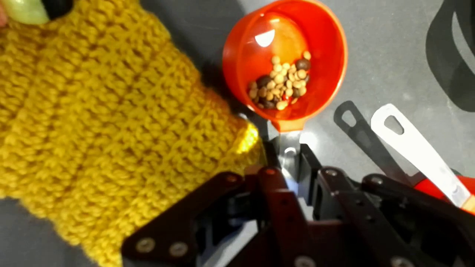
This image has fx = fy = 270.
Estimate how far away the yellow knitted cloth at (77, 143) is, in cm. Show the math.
True size ≈ 11.3 cm
Edges: (17, 198), (181, 52)
Size in the image = sqrt((181 - 17)^2 + (198 - 52)^2) = 220 px
Depth = focal length * true size / size in the image = 270 * 11.3 / 220 = 13.9 cm
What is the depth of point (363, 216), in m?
0.090
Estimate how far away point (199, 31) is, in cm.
17.1
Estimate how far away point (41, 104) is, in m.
0.131
